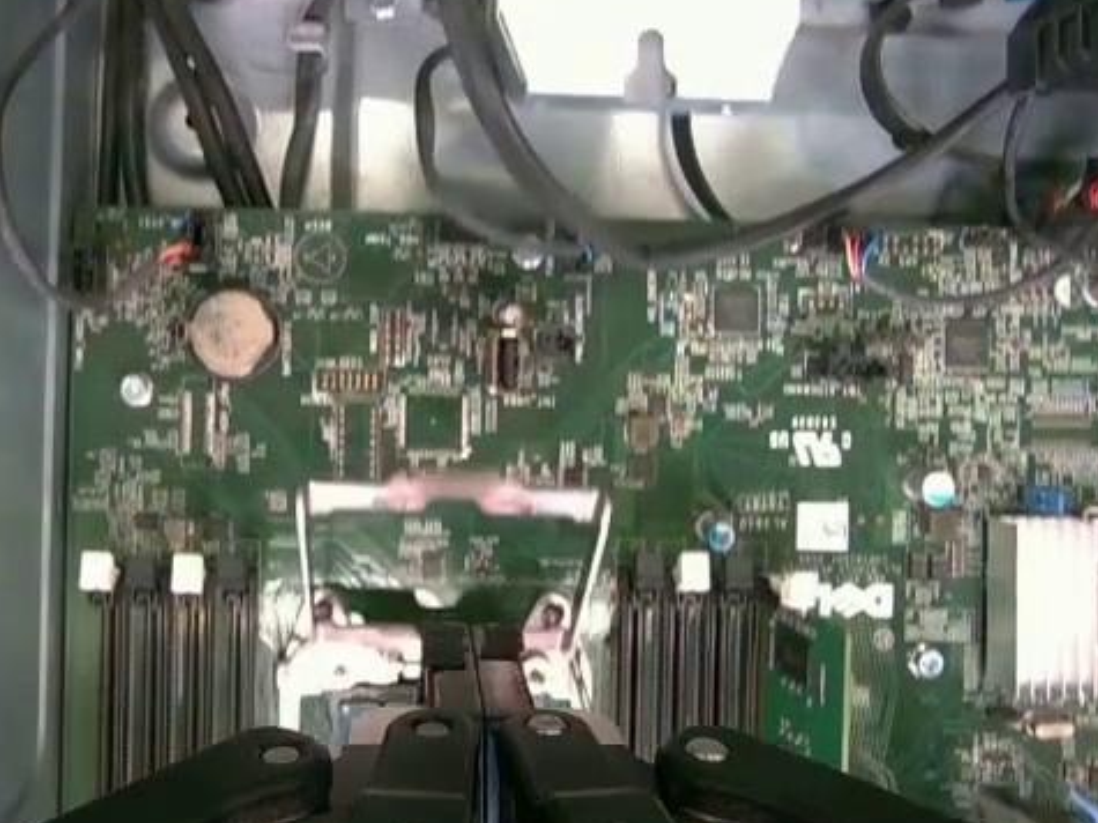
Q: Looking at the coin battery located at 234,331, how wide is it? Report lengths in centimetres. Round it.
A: approximately 2 centimetres
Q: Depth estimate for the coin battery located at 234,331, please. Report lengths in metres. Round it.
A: approximately 0.22 metres
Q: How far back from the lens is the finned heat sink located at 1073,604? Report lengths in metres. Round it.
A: approximately 0.22 metres
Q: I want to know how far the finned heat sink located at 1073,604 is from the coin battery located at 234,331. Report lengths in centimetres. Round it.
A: approximately 21 centimetres
